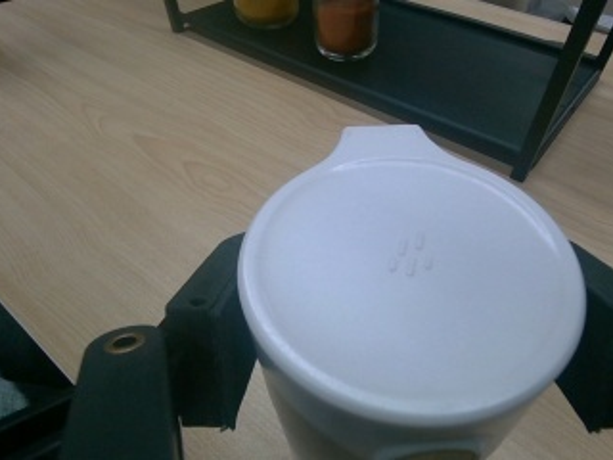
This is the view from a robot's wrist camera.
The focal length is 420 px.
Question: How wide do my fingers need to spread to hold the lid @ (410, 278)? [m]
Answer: To fit around the lid @ (410, 278), the fingers should spread 0.060 m.

